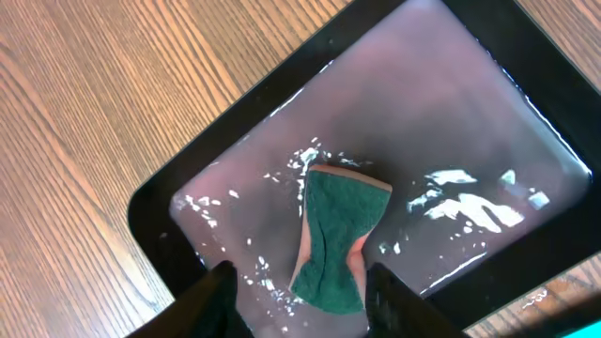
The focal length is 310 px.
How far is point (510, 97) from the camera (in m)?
0.198
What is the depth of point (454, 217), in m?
0.206
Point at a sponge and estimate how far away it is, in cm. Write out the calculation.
Pixel: (347, 197)
Endpoints: (319, 308), (352, 172)
Span in pixels = √((352 - 319)² + (308 - 172)²) = 140 px
Real span ≈ 9.1 cm
Distance = focal length · real span / span in pixels = 310 · 9.1 / 140 = 20.1 cm
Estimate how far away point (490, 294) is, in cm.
17.6
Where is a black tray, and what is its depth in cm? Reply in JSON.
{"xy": [560, 244], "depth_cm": 17.2}
